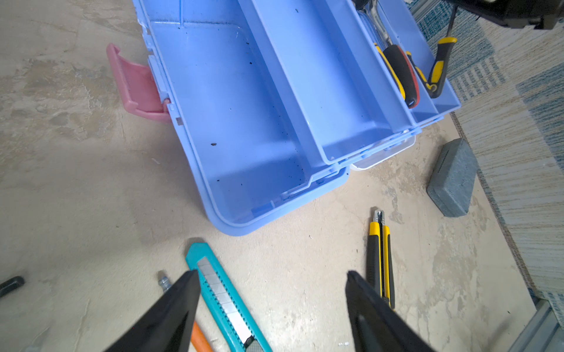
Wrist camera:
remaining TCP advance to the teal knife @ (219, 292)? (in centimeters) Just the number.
5.9
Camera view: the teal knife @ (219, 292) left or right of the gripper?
left
